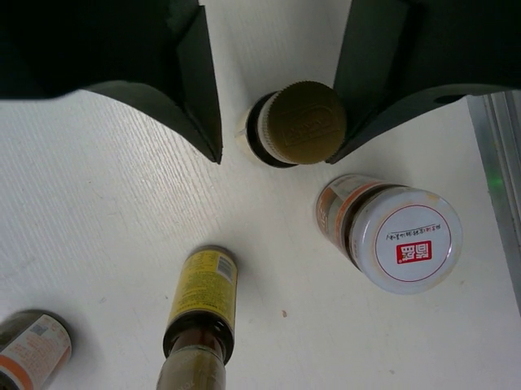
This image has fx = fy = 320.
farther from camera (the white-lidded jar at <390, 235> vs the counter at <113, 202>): the counter
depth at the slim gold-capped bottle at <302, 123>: 10.6cm
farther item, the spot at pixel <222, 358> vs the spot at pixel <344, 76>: the spot at pixel <222, 358>
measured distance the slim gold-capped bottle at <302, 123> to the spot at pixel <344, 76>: 2.8cm
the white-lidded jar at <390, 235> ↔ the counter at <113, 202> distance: 20.4cm
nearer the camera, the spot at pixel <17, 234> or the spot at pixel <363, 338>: the spot at pixel <17, 234>
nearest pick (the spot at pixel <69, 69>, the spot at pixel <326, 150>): the spot at pixel <69, 69>
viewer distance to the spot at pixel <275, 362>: 28.3cm
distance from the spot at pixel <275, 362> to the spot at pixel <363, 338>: 8.3cm
